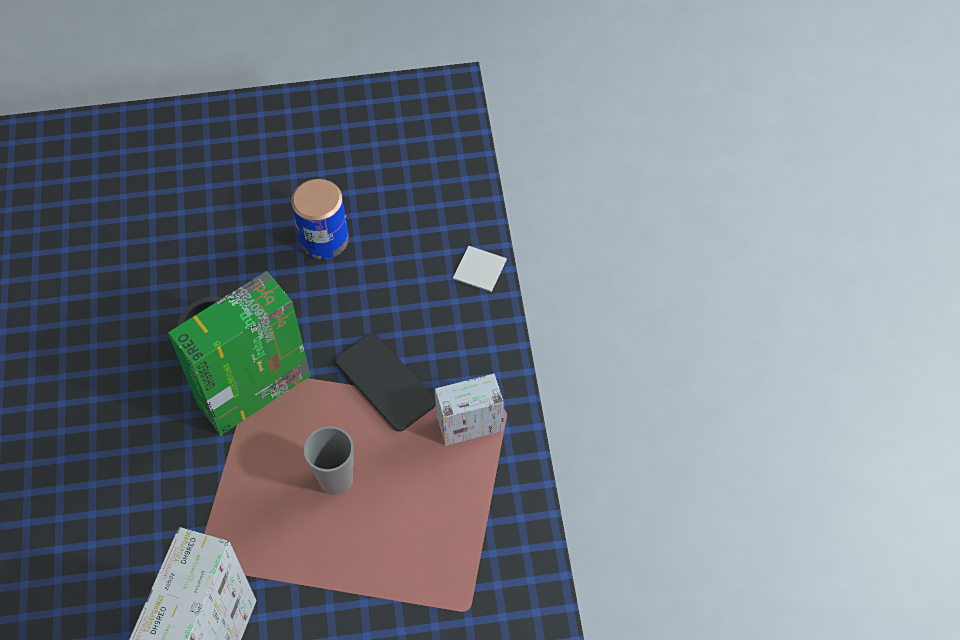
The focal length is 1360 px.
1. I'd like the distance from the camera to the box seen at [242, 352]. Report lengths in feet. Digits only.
5.9
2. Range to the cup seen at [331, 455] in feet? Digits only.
6.1
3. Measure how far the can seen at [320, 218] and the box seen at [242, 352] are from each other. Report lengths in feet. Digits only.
0.9
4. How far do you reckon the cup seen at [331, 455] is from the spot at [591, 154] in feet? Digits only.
4.2
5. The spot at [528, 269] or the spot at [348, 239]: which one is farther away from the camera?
spot at [528, 269]
